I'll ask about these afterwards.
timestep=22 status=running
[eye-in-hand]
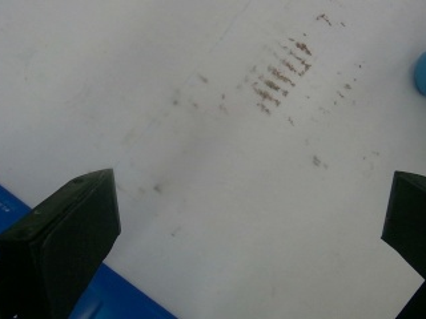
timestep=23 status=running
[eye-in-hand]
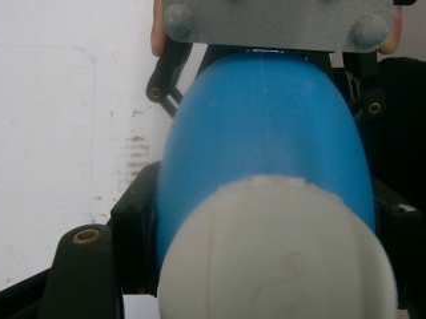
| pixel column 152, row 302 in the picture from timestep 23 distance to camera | 380 mm |
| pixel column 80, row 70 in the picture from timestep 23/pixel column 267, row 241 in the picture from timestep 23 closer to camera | pixel column 267, row 241 in the picture from timestep 23 |
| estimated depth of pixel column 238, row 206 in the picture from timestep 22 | 258 mm |
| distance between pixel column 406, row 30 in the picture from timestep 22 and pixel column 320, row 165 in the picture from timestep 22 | 152 mm |
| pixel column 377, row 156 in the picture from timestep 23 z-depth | 428 mm |
